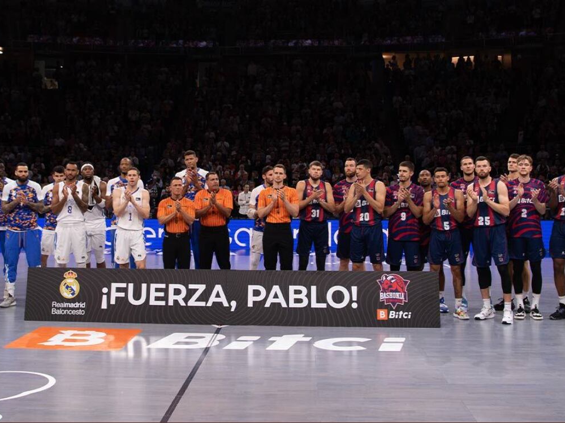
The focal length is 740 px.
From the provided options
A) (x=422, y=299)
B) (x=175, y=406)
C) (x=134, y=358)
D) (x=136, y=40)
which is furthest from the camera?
(x=136, y=40)

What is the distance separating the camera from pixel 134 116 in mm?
27572

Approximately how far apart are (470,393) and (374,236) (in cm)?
411

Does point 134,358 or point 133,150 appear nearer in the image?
point 134,358

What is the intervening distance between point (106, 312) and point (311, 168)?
3.56 metres

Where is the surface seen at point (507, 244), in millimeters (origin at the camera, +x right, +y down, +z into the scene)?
(3065, 448, 10172)

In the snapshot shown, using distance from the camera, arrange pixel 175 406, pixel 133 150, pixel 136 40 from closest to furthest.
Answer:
1. pixel 175 406
2. pixel 133 150
3. pixel 136 40

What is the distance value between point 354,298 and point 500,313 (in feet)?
8.50

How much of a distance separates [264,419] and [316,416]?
0.44 metres

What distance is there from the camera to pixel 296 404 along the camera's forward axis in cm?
640

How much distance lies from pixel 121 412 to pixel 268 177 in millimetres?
7049

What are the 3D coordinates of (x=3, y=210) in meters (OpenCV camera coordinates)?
(-4.23, -0.02, 11.05)

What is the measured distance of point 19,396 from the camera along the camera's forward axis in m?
6.48

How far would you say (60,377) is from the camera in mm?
7146

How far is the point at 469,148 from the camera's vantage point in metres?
24.6

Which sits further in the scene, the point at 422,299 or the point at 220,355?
the point at 422,299

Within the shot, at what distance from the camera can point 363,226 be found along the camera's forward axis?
35.0 ft

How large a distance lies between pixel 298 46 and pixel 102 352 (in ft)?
77.3

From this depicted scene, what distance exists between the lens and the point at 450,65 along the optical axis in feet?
94.3

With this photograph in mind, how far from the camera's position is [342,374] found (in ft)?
24.3

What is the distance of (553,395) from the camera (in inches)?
265

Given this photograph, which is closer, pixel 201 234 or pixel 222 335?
pixel 222 335

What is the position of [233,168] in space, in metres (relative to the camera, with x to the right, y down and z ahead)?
(-1.54, -1.35, 23.04)
